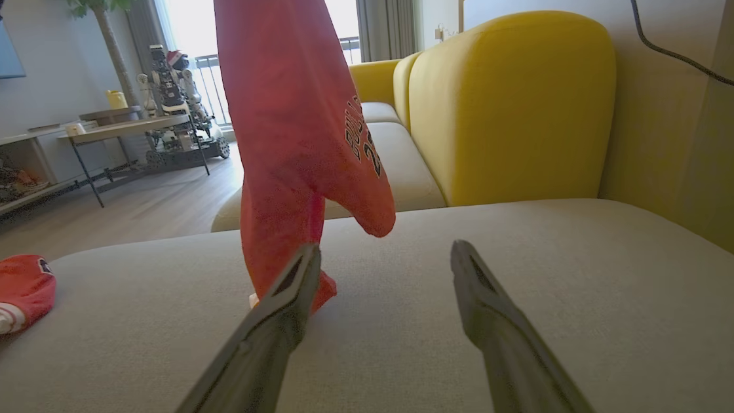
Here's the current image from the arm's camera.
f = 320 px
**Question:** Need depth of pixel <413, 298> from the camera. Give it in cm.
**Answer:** 33.3 centimetres.

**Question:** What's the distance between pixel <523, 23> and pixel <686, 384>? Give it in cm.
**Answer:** 62.0 centimetres.

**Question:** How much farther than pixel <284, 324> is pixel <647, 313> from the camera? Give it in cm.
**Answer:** 19.7 centimetres.

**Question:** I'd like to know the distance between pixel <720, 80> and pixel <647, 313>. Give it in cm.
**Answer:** 40.5 centimetres.

